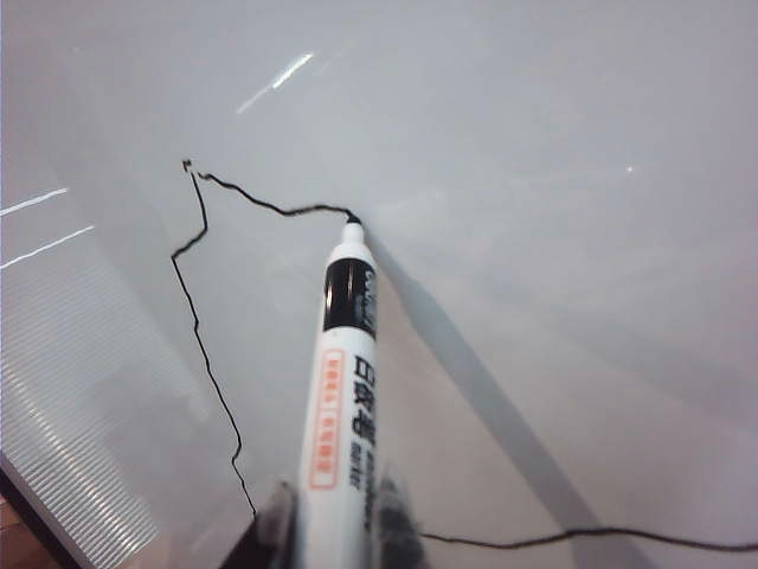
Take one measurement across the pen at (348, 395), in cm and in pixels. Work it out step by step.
True span ≈ 1.4 cm
Edge pixels: (309, 394), (376, 397)
Span in pixels = √((376 − 309)² + (397 − 394)²) = 67 px
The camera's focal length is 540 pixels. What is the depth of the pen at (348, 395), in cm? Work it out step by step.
Depth = focal length × true span ÷ span in pixels = 540 × 1.4 ÷ 67 = 11.3 cm
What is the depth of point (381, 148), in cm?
16.3
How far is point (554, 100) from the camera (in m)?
0.13
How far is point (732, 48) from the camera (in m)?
0.11
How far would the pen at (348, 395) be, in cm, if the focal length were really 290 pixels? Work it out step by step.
Depth = focal length × true span ÷ span in pixels = 290 × 1.4 ÷ 67 = 6.1 cm
